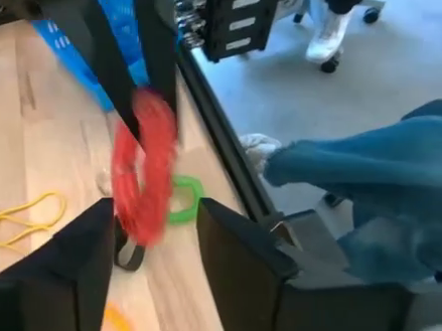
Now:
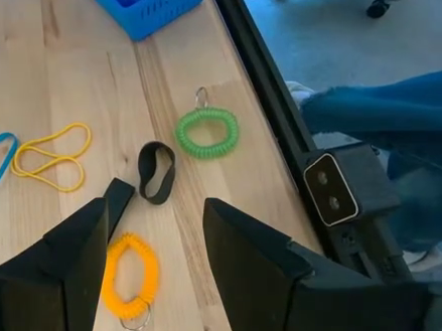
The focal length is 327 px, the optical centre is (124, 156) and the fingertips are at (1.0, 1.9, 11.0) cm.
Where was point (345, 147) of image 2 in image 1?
[297, 215]
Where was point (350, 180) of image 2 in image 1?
[303, 247]
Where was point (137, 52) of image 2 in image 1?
[108, 121]
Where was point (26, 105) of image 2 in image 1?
[2, 174]
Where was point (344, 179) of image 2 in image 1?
[298, 246]
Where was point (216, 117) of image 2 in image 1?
[184, 184]
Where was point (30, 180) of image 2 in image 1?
[4, 251]
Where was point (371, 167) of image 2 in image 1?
[320, 233]
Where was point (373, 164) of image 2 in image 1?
[321, 231]
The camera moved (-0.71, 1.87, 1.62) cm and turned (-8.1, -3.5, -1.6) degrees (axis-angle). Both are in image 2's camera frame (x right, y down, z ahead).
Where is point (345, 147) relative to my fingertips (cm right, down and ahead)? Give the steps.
Match in image 1: (297, 215)
Lens distortion: small
Corrected for the turn = (297, 215) rotated by (8.1, 3.5, 1.6) degrees = (319, 175)
Parallax in y = 175 - 147 = 28 px
Pixels from centre = 175 - 156 = 19 px
Depth = (focal length · move down - pixels from centre · move ahead) / parallax = (327 · 1.87 - 19 · 1.62) / 28 = (611.49 - 30.78) / 28 = 580.71 / 28 = 20.7 cm
Right of the camera ≈ 14.2 cm
Down from the camera ≈ -0.6 cm
Offset = (right, down, depth) - fingertips = (14.2, -0.6, 20.7) - (1.0, 1.9, 11.0) = (13.2, -2.5, 9.7) cm
Would the fingertips close on that exact spot? no
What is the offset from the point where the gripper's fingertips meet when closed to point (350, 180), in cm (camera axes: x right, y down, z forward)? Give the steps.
Match in image 1: (303, 247)
Lens distortion: small
Corrected for the turn = (303, 247) rotated by (8.1, 3.5, 1.6) degrees = (322, 206)
Parallax in x = 322 - 350 = -28 px
Pixels from centre = 322 - 124 = 198 px
Depth = (focal length · move right - pixels from centre · move ahead) / parallax = (327 · (-0.71) - 198 · 1.62) / (-28) = (-232.17 - 320.76) / (-28) = -552.93 / (-28) = 19.7 cm
Right of the camera ≈ 13.8 cm
Down from the camera ≈ 1.5 cm
Offset = (right, down, depth) - fingertips = (13.8, 1.5, 19.7) - (1.0, 1.9, 11.0) = (12.8, -0.4, 8.7) cm
Would the fingertips close on that exact spot? no
